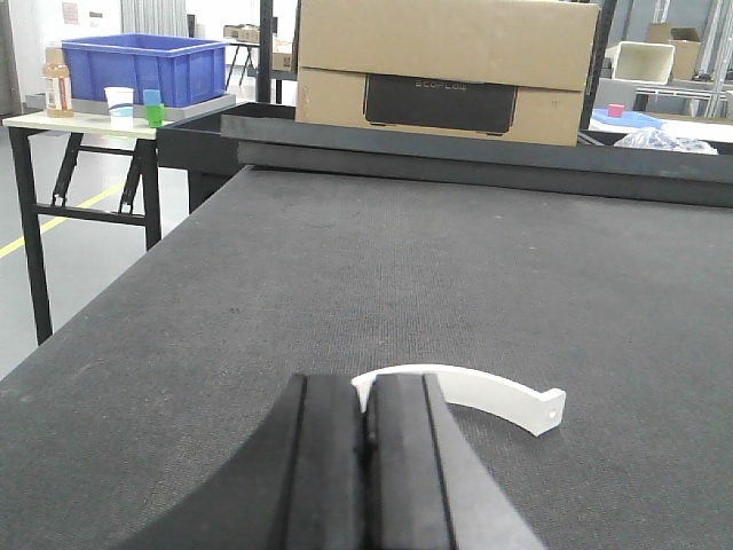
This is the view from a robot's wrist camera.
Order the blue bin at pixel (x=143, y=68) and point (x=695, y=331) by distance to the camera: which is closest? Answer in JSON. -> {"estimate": "point (x=695, y=331)"}
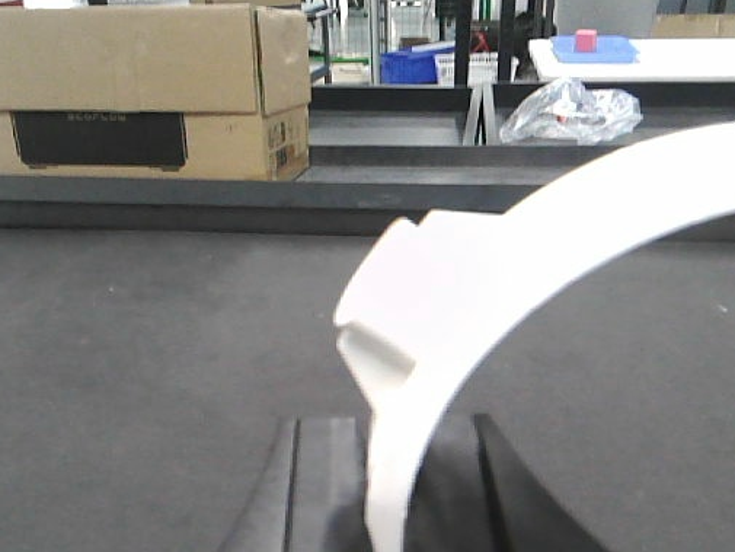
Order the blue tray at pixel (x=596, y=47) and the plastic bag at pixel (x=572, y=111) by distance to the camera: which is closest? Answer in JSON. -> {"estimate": "plastic bag"}
